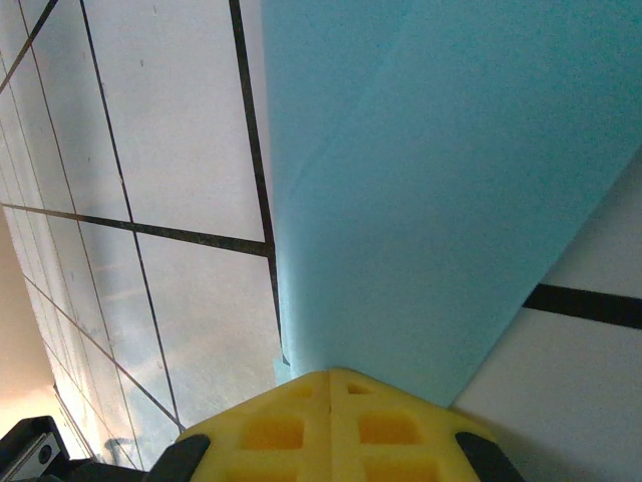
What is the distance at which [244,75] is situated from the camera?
9.1cm

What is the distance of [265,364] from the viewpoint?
0.385 feet

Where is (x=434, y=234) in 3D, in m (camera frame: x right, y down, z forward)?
(0.020, -0.002, 0.071)

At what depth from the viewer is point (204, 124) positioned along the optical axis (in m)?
0.108

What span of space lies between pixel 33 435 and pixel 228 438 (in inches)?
4.82

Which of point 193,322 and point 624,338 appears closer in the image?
point 624,338

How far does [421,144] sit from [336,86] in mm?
20

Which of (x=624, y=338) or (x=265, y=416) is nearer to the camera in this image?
(x=624, y=338)

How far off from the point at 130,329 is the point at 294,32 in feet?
0.632

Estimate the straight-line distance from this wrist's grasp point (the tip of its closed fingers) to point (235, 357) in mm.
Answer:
49

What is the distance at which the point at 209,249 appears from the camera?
0.125 m

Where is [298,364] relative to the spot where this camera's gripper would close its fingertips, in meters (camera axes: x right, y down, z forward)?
(-0.008, -0.004, 0.010)

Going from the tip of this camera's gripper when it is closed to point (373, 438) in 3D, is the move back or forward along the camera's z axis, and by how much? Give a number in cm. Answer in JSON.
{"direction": "back", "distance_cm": 2.2}

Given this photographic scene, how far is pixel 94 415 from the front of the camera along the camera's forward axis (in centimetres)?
40.2

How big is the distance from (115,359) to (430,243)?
0.851 feet

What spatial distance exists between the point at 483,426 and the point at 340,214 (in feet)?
0.157

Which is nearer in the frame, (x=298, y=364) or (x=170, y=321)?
(x=298, y=364)

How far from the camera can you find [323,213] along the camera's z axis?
0.088 meters

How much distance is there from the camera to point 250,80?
3.53 inches

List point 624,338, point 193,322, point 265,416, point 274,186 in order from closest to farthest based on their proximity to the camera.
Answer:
1. point 624,338
2. point 265,416
3. point 274,186
4. point 193,322

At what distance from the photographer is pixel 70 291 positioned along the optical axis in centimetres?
32.0

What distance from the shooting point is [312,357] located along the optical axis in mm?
103

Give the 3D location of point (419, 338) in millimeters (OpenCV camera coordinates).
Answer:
(20, 19, 79)

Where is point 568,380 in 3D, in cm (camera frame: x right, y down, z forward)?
(3.5, 1.9, 5.6)

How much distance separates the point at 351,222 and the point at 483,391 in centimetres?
4.0

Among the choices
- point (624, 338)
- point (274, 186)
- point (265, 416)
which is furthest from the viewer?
point (274, 186)

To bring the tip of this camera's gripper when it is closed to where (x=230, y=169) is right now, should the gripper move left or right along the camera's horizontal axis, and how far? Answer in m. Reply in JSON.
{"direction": "left", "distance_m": 0.026}
